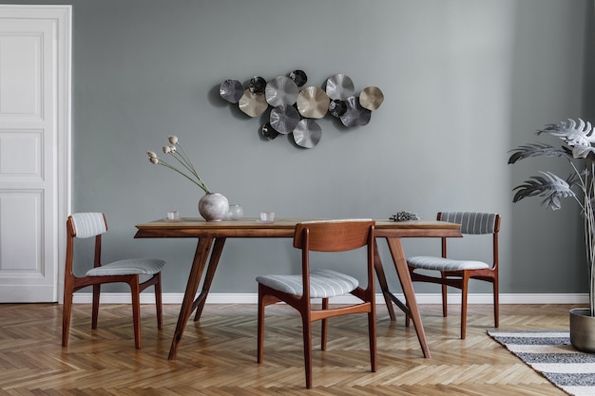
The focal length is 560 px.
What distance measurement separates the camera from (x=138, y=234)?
2916 millimetres

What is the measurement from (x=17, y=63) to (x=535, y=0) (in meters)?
4.24

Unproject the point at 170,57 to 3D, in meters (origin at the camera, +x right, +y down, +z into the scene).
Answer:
(-1.03, -1.14, 4.53)

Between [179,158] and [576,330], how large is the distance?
3055 millimetres

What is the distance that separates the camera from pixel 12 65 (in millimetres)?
4500

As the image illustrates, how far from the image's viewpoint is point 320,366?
2852 mm

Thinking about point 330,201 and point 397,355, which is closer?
point 397,355

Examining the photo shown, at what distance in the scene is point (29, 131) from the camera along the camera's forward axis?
4.50 m

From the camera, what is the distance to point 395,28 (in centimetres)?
458

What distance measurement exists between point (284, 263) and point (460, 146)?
68.2 inches

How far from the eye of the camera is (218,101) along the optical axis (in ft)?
14.9

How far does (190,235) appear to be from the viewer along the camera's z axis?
2891mm

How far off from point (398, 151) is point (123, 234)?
2339mm

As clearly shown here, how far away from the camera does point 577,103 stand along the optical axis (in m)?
4.59

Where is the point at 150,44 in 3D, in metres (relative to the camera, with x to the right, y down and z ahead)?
(-1.19, -1.25, 4.53)

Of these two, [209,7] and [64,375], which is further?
[209,7]

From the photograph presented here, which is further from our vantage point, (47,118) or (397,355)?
(47,118)

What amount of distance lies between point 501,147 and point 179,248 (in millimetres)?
2760

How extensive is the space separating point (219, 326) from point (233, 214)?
80 cm

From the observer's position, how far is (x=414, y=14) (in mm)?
4574

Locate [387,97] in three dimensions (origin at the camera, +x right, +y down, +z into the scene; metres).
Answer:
(0.74, -0.83, 4.59)
